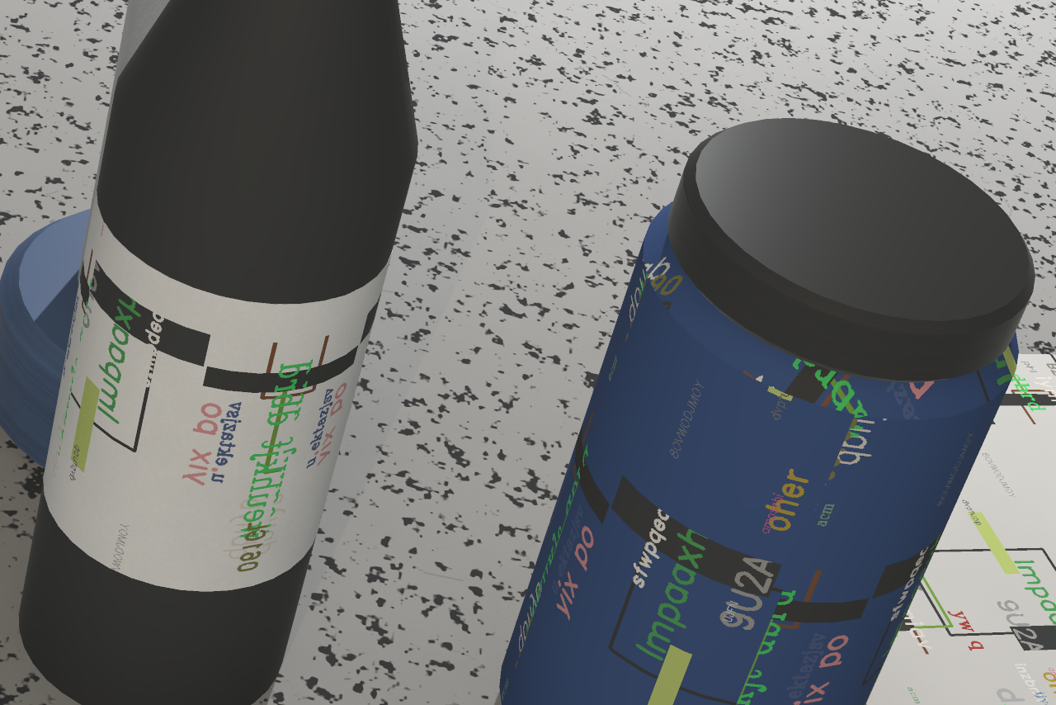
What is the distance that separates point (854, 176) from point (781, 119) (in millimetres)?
22

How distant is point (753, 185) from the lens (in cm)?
51.7

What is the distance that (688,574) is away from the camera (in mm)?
527

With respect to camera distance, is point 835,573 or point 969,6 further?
point 969,6

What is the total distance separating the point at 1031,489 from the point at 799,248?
202mm

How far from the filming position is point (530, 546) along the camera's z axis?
0.64 metres

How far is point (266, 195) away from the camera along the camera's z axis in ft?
1.59

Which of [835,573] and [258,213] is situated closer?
[258,213]

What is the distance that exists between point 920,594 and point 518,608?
0.10 m

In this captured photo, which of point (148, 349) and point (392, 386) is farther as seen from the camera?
point (392, 386)

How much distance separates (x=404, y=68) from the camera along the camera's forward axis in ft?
1.64

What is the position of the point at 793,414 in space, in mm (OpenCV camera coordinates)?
(51, 12, 499)

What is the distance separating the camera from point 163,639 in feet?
1.80

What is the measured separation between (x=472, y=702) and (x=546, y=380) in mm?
131

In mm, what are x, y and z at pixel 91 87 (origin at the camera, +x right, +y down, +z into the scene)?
(-127, -78, 762)

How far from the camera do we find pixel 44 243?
0.64m

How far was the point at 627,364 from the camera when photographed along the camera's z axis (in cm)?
52.6
